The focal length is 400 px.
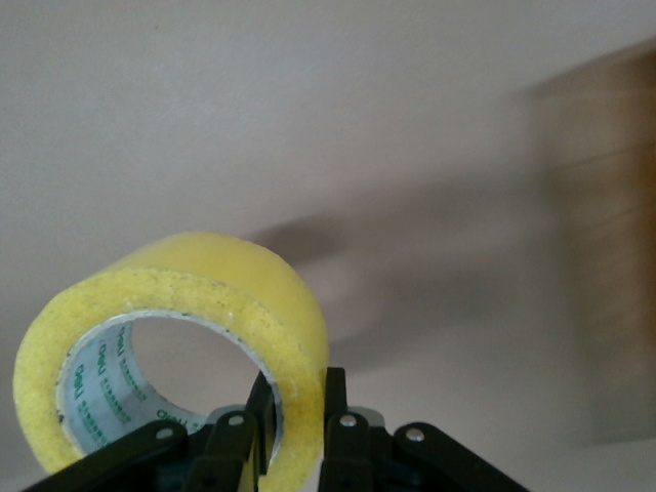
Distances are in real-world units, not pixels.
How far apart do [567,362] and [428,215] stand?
156 mm

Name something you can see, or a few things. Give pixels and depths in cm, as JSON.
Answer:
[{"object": "tape", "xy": [216, 309], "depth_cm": 12.6}]

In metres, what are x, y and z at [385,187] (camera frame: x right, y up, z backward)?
(0.037, 0.041, -0.268)

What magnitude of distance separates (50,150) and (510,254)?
1.064 feet

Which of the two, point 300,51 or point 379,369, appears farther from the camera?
point 379,369

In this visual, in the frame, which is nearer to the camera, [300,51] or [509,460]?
[300,51]

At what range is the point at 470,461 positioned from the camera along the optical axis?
3.87 inches

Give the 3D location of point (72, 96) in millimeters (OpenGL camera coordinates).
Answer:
(-170, 99, -258)

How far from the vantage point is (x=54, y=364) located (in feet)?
0.431

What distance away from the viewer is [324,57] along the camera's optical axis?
0.249 metres

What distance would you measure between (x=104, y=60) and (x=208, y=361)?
0.719 feet

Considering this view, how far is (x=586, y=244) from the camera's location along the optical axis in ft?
0.886

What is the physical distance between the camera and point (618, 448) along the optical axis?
0.313 meters

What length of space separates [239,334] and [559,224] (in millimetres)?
236

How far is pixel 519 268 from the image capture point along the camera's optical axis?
0.278 meters

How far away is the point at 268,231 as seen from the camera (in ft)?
0.910

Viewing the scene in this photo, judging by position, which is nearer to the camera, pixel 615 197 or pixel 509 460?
pixel 615 197

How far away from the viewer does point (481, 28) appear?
0.242 m
